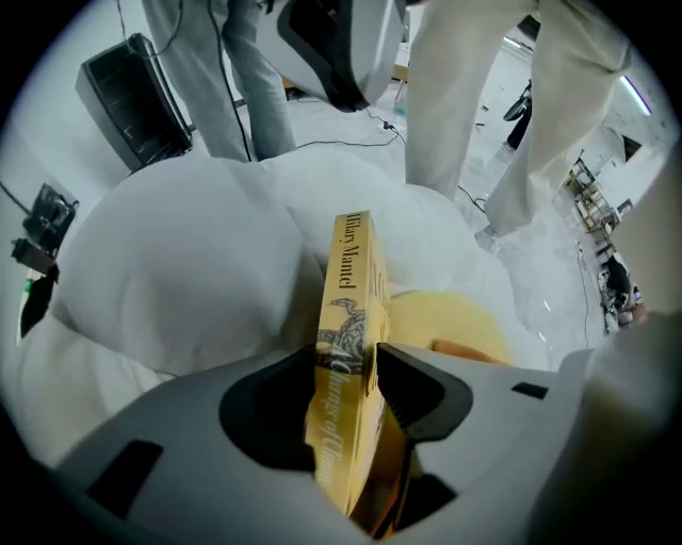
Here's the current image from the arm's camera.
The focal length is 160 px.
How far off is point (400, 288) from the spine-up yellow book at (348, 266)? 0.148 m.
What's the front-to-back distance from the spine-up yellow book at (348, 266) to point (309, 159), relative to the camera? 0.088 m.
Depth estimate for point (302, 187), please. 0.187 m.
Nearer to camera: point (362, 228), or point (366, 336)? Point (366, 336).
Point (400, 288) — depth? 0.229 m.
